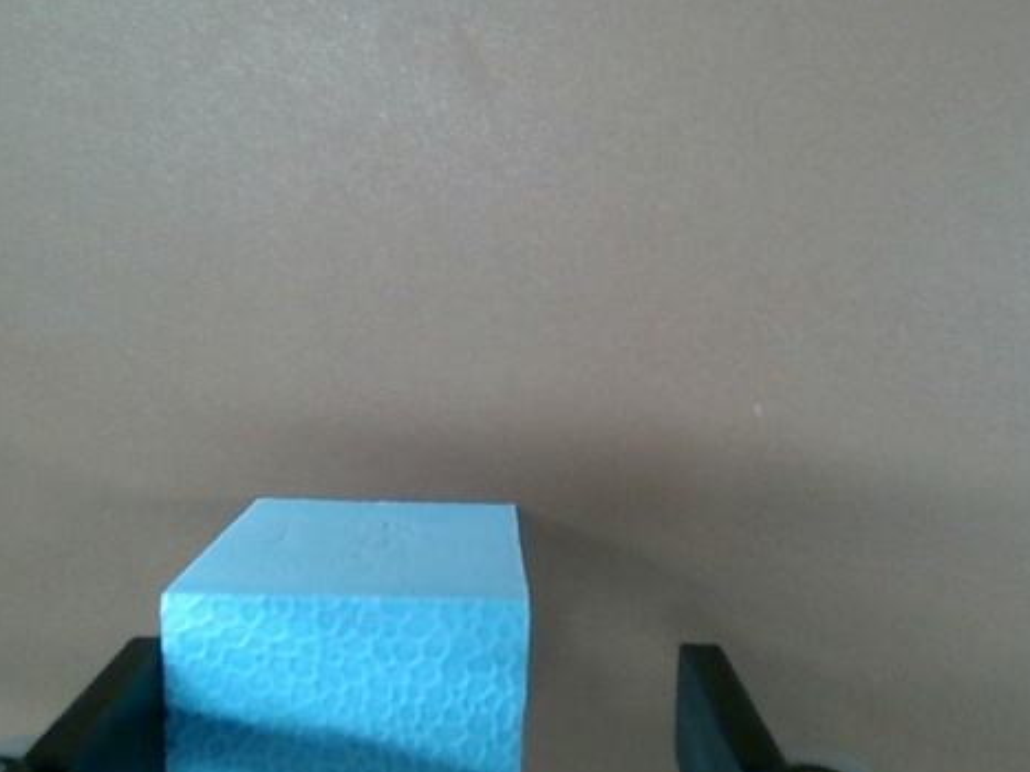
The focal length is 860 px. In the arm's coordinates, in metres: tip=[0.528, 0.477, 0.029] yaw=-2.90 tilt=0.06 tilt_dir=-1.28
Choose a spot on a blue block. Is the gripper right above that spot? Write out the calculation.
Blue block: at (347, 678)
Going straight down, the gripper lands at: (434, 660)
Error right in the picture ≈ -0.012 m
Error up in the picture ≈ 0.009 m, ignoring height (the point only appears below the landing spot because of the viewpoint)
Picture right, in the arm's axes = (cos(yaw), sin(yaw)) = (cos(-2.90), sin(-2.90)) = (-0.971, -0.239)
Picture up, in the arm's axes = (-sin(yaw), cos(yaw)) = (0.239, -0.971)
Move = error right * picture right + error up * picture up = -0.012 * (-0.971, -0.239) + 0.009 * (0.239, -0.971) = (0.014, -0.006) m
New position = tip + move = (0.528, 0.477) + (0.014, -0.006) = (0.542, 0.471) m
Distance to move = sqrt(0.014^2 + (-0.006)^2) = 0.015 m
Lined up (within 0.02 m)? 0.015 < 0.02, so yes
